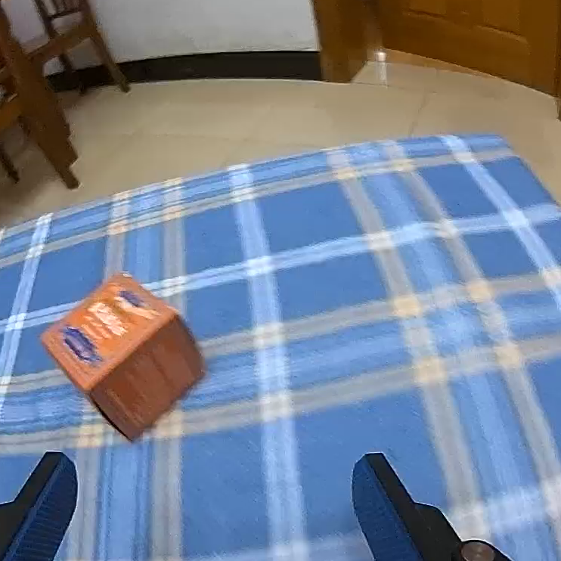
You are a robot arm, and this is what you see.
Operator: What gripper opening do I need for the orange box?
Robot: 4.8 centimetres
